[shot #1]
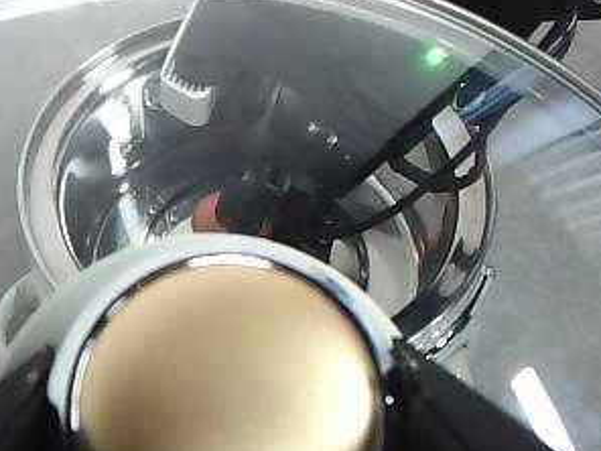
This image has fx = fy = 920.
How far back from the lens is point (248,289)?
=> 4.6 inches
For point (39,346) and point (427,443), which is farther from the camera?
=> point (39,346)
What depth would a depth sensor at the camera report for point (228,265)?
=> 4.6 inches
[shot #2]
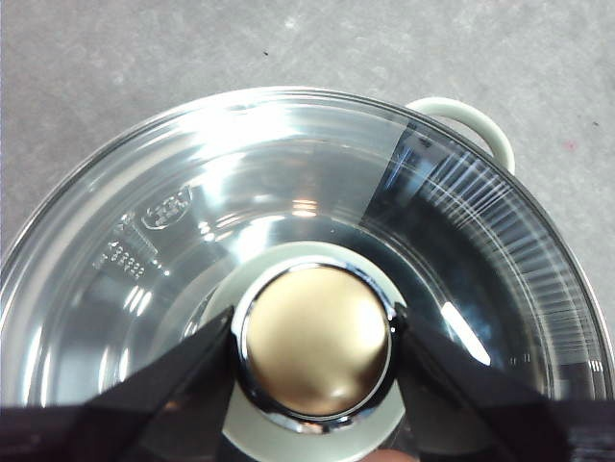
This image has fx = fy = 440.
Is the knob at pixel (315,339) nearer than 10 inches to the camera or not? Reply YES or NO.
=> YES
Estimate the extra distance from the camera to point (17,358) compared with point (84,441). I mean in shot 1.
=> 1.0 inches
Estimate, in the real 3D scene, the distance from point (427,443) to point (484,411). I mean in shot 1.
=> 0.3 inches
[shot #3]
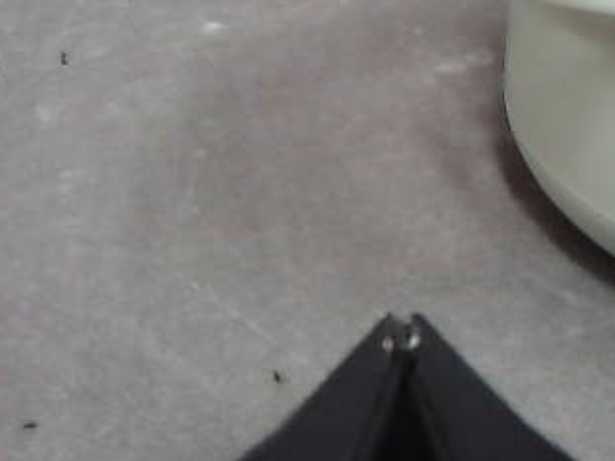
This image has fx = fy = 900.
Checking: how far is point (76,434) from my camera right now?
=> 10.8 inches
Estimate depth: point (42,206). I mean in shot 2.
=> 7.0 inches
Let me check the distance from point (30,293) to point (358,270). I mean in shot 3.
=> 4.5 inches
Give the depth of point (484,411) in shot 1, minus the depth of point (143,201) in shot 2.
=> -3.4 inches
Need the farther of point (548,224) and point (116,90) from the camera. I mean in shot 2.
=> point (116,90)
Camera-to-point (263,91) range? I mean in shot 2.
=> 8.2 inches
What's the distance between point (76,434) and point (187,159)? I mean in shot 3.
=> 5.6 inches
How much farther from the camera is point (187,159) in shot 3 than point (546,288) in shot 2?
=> 7.6 inches
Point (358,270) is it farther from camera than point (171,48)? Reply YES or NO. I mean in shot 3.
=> NO
